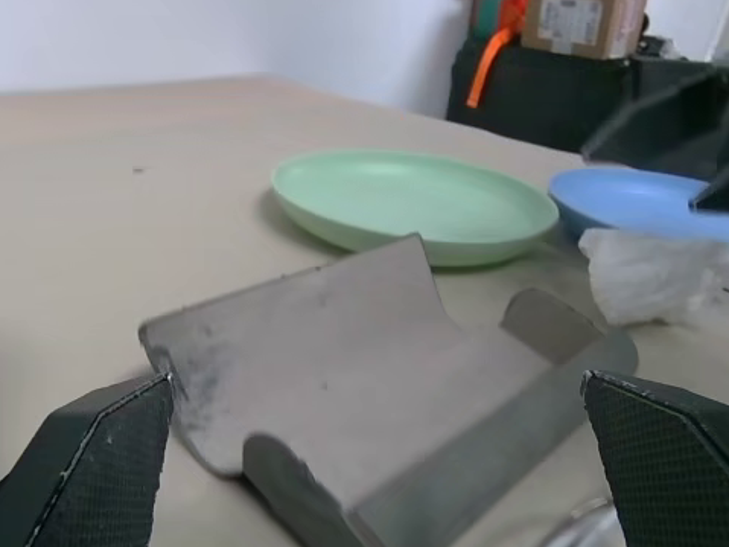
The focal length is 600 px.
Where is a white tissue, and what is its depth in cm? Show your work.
Location: (647, 278)
Opposite edges: (673, 239), (673, 322)
Apparent span = 322 − 239 = 83 px
True span ≈ 4.2 cm
Depth = focal length × true span / apparent span = 600 × 4.2 / 83 = 30.4 cm
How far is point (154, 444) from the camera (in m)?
0.095
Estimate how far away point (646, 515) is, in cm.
8.4
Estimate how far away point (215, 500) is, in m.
0.183
